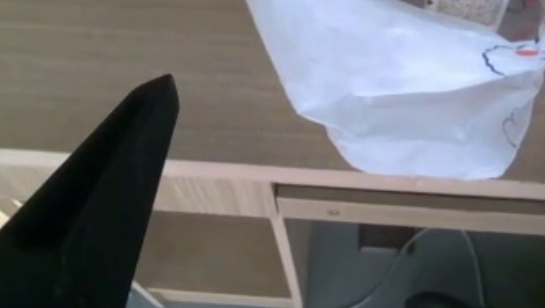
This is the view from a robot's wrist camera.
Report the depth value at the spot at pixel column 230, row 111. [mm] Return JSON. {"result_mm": 455}
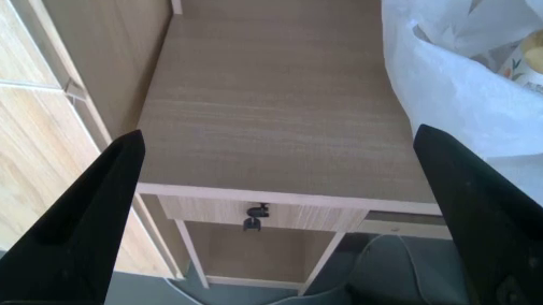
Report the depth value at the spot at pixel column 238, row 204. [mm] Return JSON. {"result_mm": 457}
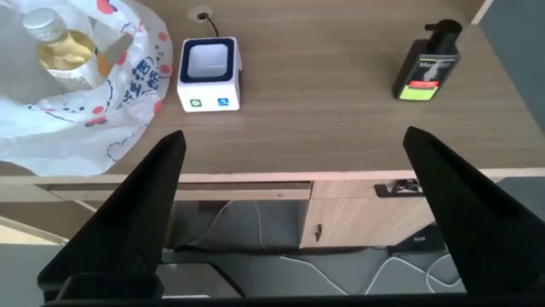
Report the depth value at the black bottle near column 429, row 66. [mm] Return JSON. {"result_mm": 402}
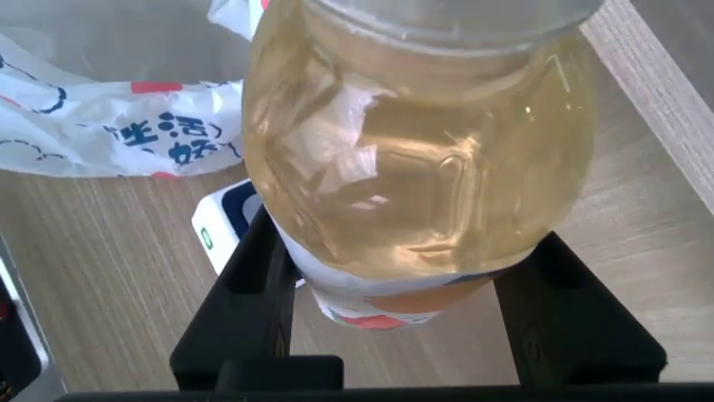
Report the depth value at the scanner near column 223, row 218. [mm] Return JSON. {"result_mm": 262}
